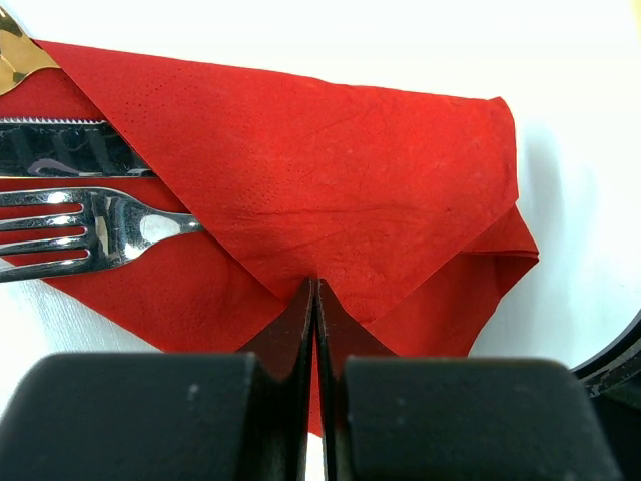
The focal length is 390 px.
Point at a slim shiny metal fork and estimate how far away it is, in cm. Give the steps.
Location: (121, 225)
Opposite edges: (95, 188), (102, 269)
Size in the image = √((102 − 95)² + (269 − 188)²) = 81 px
True size ≈ 2.5 cm
Depth = focal length × true size ÷ size in the image = 390 × 2.5 ÷ 81 = 12.0 cm
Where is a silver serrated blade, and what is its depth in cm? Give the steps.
Location: (38, 147)
Opposite edges: (77, 120), (77, 176)
Size in the image = 176 − 120 = 56 px
True size ≈ 1.7 cm
Depth = focal length × true size ÷ size in the image = 390 × 1.7 ÷ 56 = 11.8 cm
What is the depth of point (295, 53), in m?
0.143
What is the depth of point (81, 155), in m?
0.119
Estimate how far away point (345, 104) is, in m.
0.143
